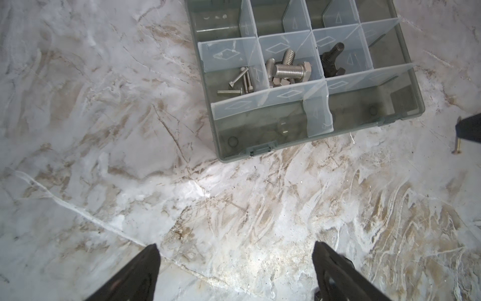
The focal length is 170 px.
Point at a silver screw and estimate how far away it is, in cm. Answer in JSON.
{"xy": [231, 83], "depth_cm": 24.6}
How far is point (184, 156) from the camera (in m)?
0.237
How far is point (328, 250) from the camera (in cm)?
8.2
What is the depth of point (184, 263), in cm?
22.4
